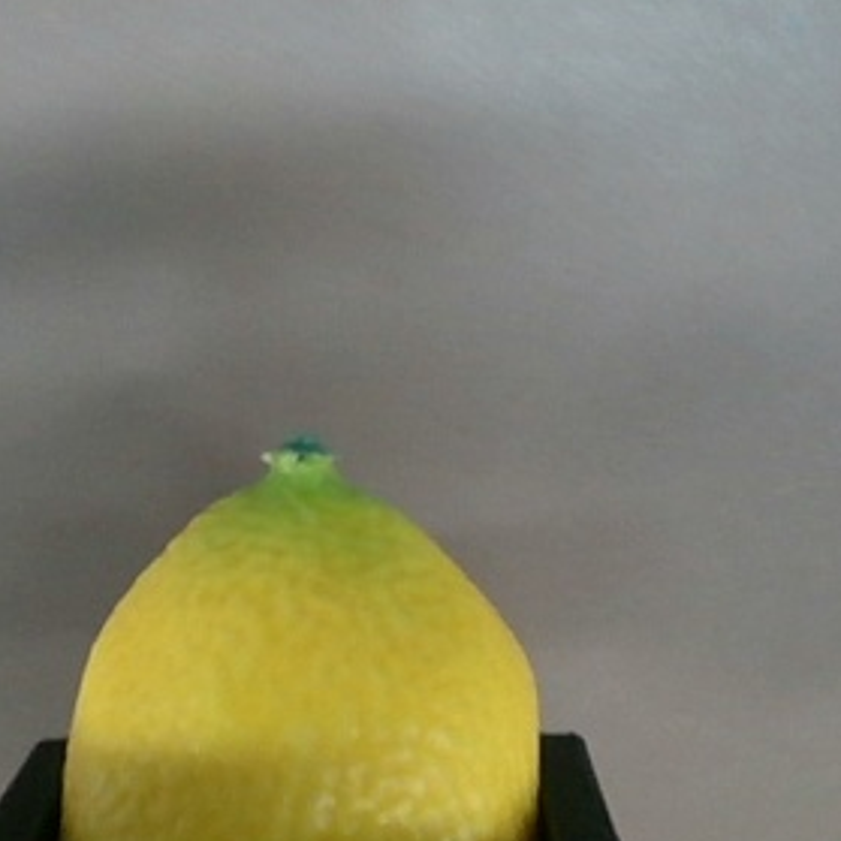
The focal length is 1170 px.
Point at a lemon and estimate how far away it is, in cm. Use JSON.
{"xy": [302, 758], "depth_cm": 12.0}
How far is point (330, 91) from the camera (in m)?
0.218
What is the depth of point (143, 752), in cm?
12.6
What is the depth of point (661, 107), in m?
0.217
